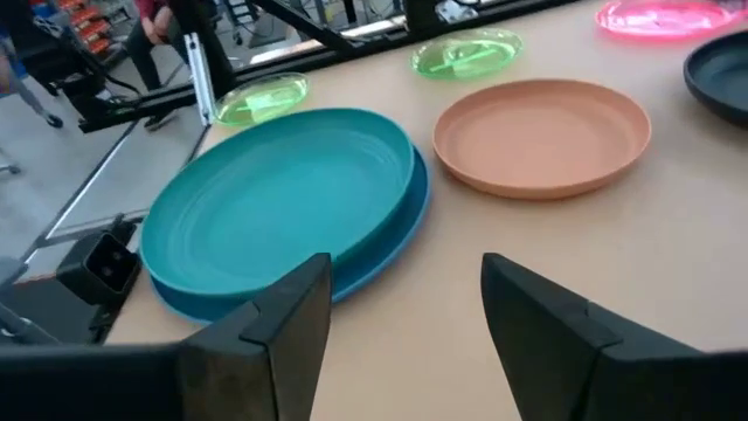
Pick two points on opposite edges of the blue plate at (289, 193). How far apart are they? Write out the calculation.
Physical span ≈ 23.8 cm
Opposite edges: (140, 253), (412, 151)
Span in pixels = sqrt((412 - 140)^2 + (253 - 151)^2) = 290 px
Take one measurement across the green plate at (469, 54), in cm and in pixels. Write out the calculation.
Physical span ≈ 15.2 cm
Opposite edges: (413, 66), (521, 42)
Span in pixels = sqrt((521 - 413)^2 + (66 - 42)^2) = 111 px
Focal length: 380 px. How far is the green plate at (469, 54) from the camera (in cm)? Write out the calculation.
Distance from the camera = focal length * physical span / span in pixels = 380 * 15.2 / 111 = 52.0 cm
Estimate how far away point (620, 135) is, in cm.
34.1
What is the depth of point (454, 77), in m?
0.501
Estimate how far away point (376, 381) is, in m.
0.229
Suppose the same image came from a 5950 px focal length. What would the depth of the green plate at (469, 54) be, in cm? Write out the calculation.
Distance from the camera = focal length * physical span / span in pixels = 5950 * 15.2 / 111 = 814.8 cm
